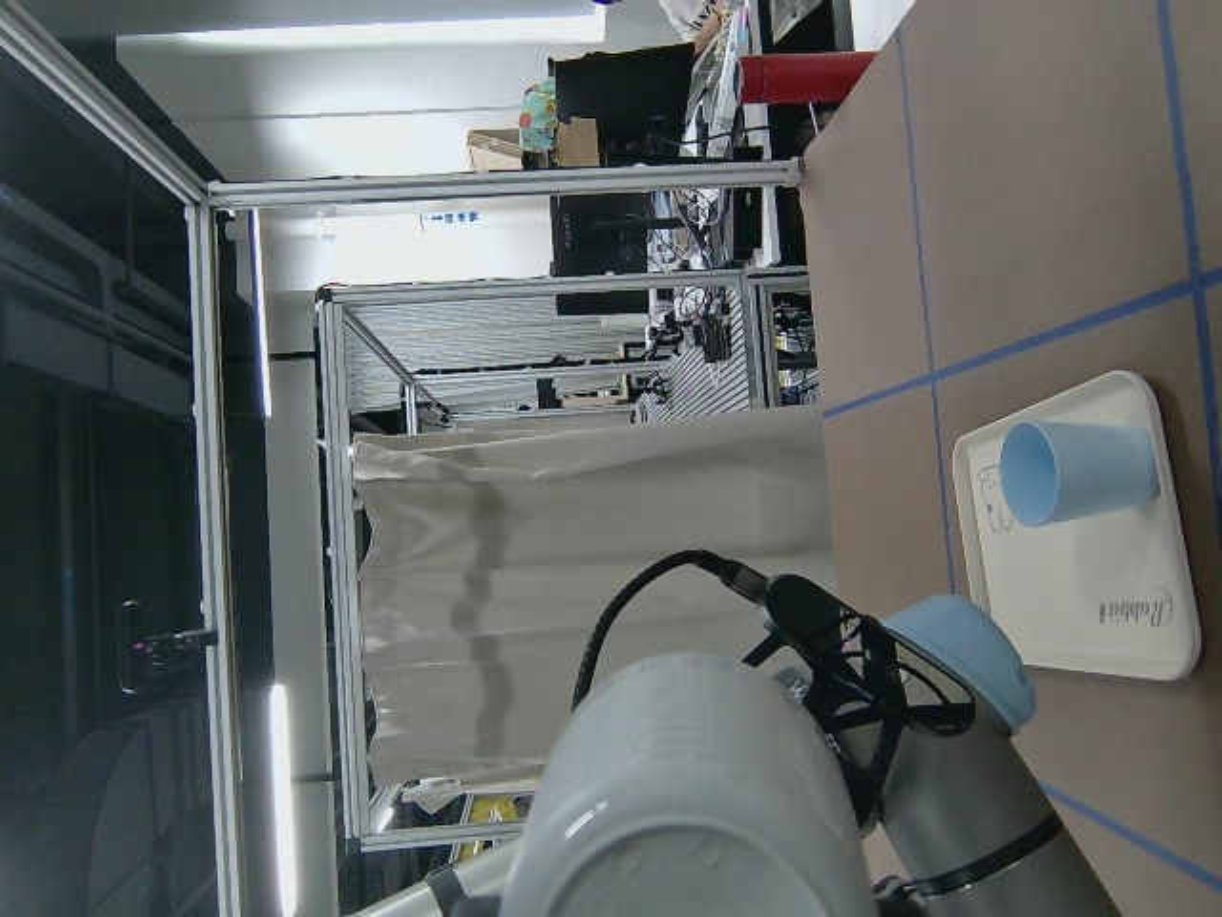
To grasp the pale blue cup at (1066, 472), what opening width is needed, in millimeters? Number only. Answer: 65
